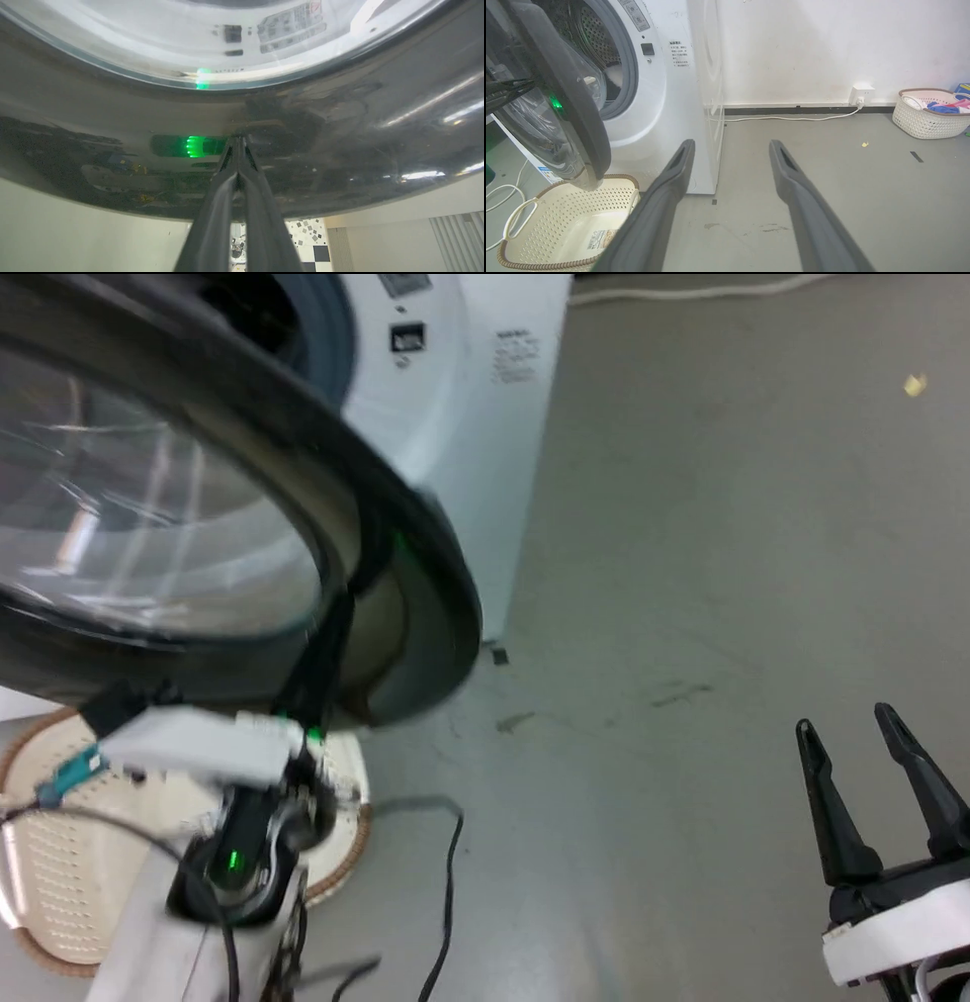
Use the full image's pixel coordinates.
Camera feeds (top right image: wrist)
**What's the camera depth reading for the cream perforated basket at (561,222)?
A: 1266 mm
B: 542 mm
C: 1936 mm
D: 828 mm**
B: 542 mm

**I'm trying to figure out if the spot at pixel (556,219) or the spot at pixel (836,172) is closer to the camera. Which?
A: the spot at pixel (556,219)
B: the spot at pixel (836,172)**
A: the spot at pixel (556,219)

**What is the true 3D distance from the spot at pixel (578,194) to the cream perforated basket at (561,222)?
A: 71 mm
B: 101 mm**
B: 101 mm

**At what distance from the camera does the spot at pixel (578,194) appear?
A: 264 mm
B: 553 mm**
B: 553 mm

**Along the viewing direction, how far away is the spot at pixel (878,227)?
A: 518 mm
B: 1117 mm**
A: 518 mm

**How far would I have to move to get from the spot at pixel (836,172) to the spot at pixel (857,203) in a straight line?
A: 64 mm
B: 133 mm**
B: 133 mm

**Estimate how far from the lens the spot at pixel (649,170) is.
A: 280 mm
B: 559 mm**
B: 559 mm

